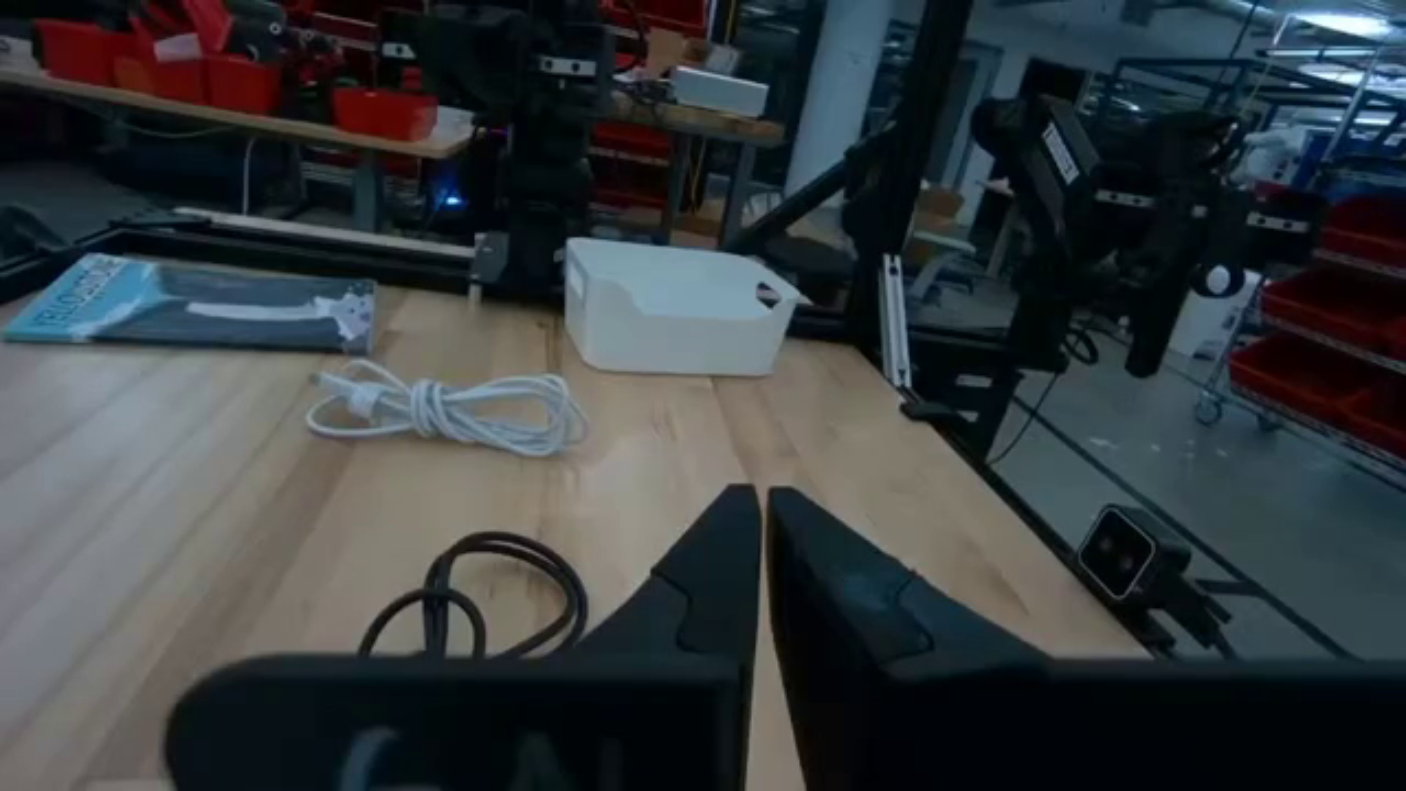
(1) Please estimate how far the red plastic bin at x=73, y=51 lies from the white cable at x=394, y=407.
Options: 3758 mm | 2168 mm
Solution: 2168 mm
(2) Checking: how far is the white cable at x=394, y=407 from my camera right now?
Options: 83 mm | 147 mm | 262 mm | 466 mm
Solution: 466 mm
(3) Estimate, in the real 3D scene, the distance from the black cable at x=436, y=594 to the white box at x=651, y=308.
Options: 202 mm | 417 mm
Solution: 417 mm
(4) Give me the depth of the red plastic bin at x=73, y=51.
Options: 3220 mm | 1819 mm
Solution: 1819 mm
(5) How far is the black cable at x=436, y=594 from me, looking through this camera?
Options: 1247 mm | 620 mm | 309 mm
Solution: 309 mm
